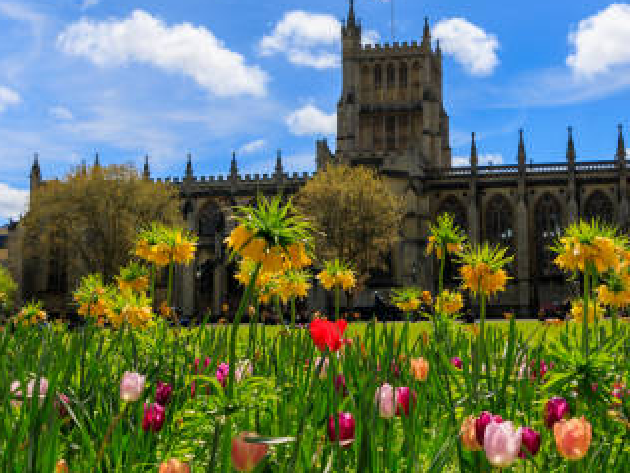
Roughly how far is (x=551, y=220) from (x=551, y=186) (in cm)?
251

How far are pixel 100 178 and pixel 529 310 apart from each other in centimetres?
2831

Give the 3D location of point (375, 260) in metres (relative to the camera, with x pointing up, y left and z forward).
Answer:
(-1.25, -3.28, 40.63)

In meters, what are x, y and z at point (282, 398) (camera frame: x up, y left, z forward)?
(-0.62, 0.12, 3.04)

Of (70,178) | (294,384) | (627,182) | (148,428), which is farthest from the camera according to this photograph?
(627,182)

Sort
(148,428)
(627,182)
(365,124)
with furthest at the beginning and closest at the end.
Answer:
1. (365,124)
2. (627,182)
3. (148,428)

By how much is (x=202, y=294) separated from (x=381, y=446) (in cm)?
5259

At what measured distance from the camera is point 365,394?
95.5 inches

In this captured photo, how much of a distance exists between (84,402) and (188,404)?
45 cm

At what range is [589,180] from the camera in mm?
54011

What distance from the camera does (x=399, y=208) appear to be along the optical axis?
4983 centimetres

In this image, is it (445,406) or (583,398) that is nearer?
(583,398)

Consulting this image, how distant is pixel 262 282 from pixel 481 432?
5.81 feet

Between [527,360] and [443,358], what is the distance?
41cm

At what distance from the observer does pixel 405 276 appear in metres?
50.0

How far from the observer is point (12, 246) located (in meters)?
58.1

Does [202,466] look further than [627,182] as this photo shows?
No

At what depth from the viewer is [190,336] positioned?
539 centimetres

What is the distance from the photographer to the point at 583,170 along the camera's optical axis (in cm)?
5416

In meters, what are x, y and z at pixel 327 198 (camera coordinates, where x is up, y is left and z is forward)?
(1.99, -0.72, 39.85)

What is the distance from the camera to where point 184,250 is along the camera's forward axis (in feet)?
14.7

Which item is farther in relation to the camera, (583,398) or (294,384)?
(294,384)

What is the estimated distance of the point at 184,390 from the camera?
151 inches
